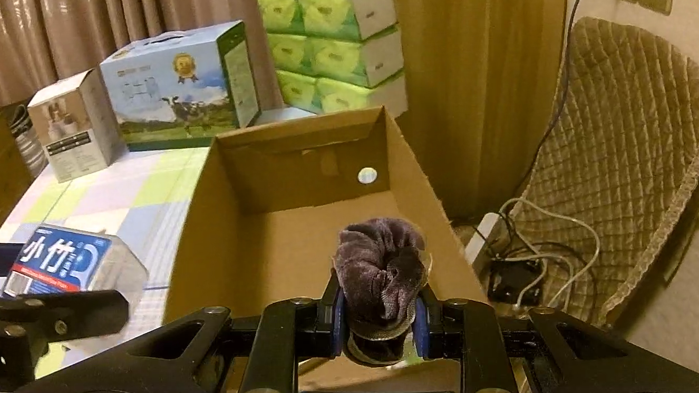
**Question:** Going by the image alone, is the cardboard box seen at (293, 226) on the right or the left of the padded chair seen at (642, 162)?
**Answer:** left

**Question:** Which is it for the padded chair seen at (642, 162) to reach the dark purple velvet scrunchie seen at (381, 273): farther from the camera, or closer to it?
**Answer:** closer

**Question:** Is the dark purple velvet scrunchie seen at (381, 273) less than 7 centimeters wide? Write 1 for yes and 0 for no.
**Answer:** 1

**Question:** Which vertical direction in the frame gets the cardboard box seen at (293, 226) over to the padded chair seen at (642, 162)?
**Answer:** up

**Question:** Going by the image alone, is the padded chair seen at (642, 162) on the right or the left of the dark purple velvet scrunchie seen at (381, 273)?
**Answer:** right

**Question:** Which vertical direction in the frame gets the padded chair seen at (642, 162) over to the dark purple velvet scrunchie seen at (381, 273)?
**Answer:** down

